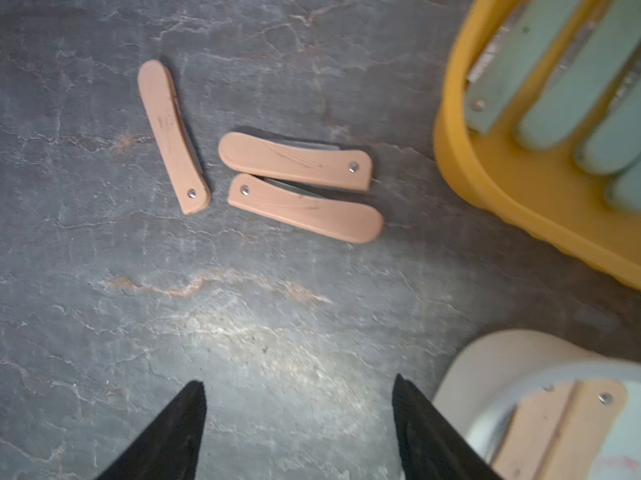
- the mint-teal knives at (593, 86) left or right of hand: Right
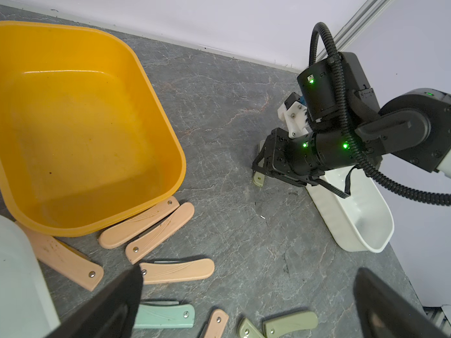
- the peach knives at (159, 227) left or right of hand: Left
